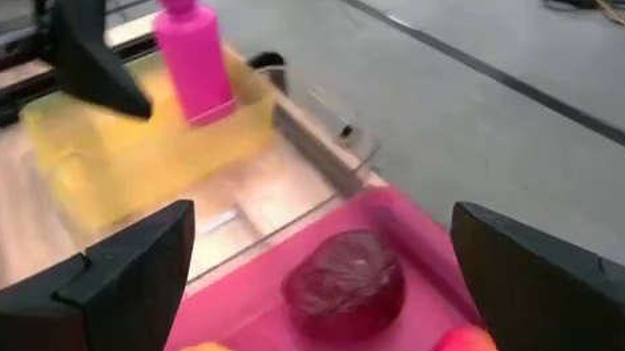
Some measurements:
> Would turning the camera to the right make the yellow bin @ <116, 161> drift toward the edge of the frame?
yes
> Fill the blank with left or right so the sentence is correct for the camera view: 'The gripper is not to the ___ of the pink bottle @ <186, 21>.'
left
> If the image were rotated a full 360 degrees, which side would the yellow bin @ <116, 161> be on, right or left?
left
